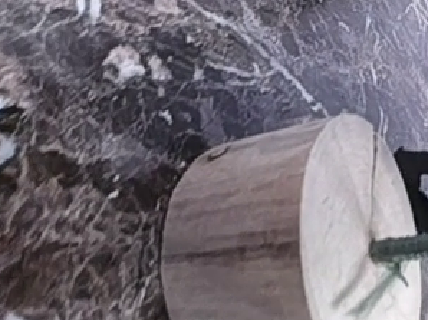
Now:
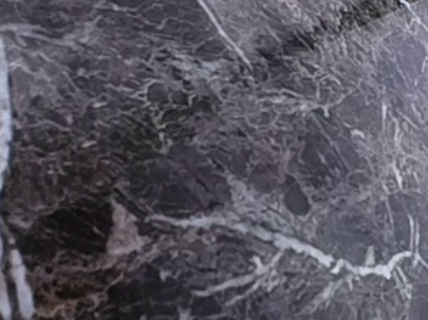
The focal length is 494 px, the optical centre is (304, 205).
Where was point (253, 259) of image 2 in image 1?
[253, 63]
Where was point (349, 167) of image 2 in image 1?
[334, 44]
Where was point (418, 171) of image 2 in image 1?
[392, 81]
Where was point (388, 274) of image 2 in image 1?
hidden
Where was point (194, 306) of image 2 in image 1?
[206, 70]
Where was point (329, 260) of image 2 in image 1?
[310, 98]
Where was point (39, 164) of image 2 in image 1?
out of view
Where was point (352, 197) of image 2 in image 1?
[334, 66]
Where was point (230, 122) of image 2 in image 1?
out of view
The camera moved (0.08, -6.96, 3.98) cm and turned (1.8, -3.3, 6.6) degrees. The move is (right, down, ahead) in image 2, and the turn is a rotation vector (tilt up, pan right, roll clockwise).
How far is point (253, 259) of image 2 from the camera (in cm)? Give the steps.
In image 1: (253, 63)
Lens distortion: small
Corrected for the turn = (253, 63) rotated by (-1.8, 3.3, -6.6) degrees = (267, 85)
Parallax in y = 85 - 259 = -174 px
Pixels from centre = 85 - 205 = -120 px
Depth = (focal length * move down - pixels from centre * move ahead) / parallax = (494 * (-6.96) - (-120) * 3.98) / (-174) = (-3438.24 - (-477.6)) / (-174) = -2960.64 / (-174) = 17.0 cm
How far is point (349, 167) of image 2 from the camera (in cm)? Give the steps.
In image 1: (334, 44)
Lens distortion: too large to triangulate
Depth ~ 24.3 cm
